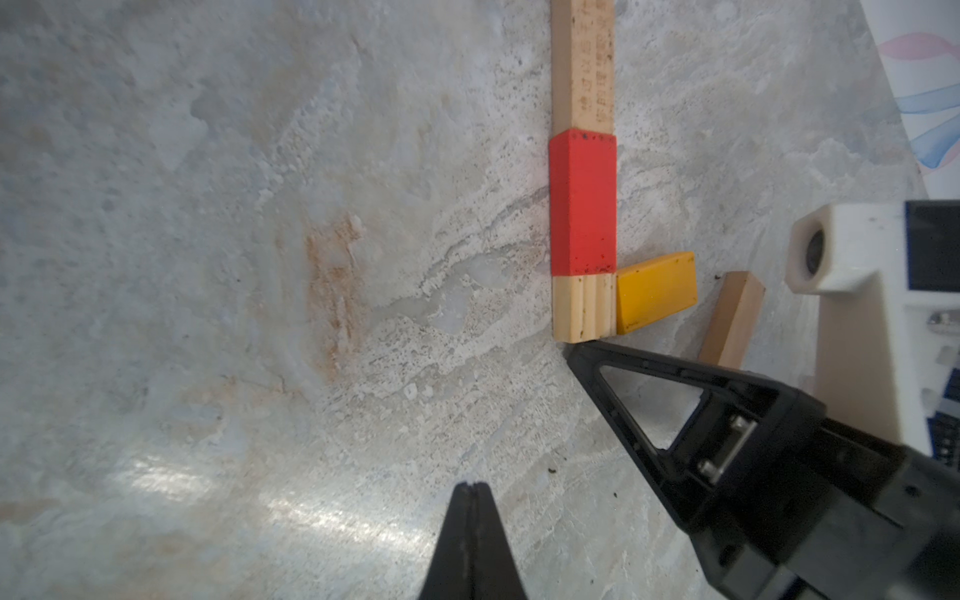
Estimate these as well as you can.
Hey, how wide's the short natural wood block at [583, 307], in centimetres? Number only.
3.2
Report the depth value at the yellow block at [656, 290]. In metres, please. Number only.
0.179
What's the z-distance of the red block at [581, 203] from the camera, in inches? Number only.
6.0
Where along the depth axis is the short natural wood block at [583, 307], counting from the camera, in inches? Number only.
6.2
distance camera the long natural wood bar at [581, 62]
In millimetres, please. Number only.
147
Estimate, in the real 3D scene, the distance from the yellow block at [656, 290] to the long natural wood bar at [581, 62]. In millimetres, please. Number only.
110
